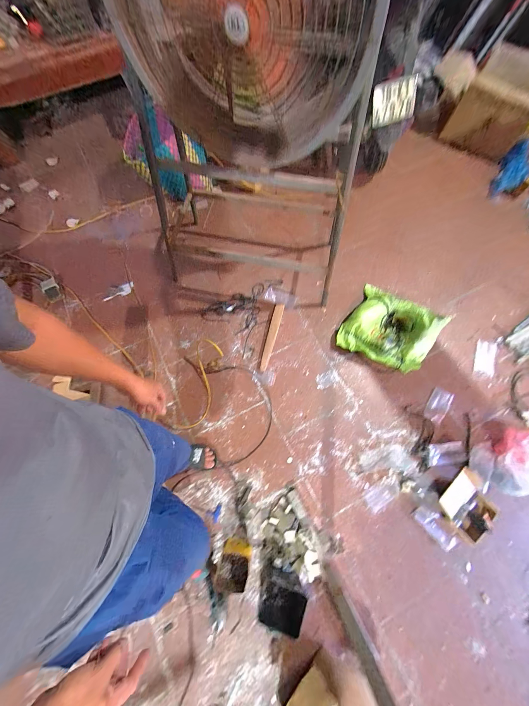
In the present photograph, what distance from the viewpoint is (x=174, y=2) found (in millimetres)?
559

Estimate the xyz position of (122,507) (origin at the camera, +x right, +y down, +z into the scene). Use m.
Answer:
(-0.208, 0.226, 0.360)

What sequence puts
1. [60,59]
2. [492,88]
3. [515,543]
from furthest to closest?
[492,88], [60,59], [515,543]

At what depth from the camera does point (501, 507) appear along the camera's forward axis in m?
1.119

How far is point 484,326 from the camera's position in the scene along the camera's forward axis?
1403mm

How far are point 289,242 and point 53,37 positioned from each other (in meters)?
1.824

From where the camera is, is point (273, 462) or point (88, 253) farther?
point (88, 253)

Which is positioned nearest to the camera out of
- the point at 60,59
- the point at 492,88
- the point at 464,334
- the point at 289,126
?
the point at 289,126

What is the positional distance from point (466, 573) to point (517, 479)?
46.5cm

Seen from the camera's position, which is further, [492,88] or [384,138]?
[492,88]

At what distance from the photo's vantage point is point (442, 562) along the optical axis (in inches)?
41.10

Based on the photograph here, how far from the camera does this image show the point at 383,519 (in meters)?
1.144

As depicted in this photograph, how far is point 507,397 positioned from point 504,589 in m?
0.826

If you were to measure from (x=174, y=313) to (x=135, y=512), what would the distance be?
117.8cm

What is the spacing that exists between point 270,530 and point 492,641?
0.954 meters

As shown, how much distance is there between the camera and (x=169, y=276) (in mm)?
1457

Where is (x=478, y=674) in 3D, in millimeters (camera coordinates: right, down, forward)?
(823, 1236, 946)

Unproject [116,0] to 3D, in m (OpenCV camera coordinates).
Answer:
(-0.321, -0.765, 0.536)

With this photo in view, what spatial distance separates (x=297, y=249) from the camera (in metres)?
1.535

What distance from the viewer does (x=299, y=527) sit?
3.410 feet

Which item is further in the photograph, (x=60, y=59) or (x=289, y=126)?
(x=60, y=59)

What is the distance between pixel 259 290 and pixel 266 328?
24.8cm

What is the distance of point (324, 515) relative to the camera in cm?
110.2
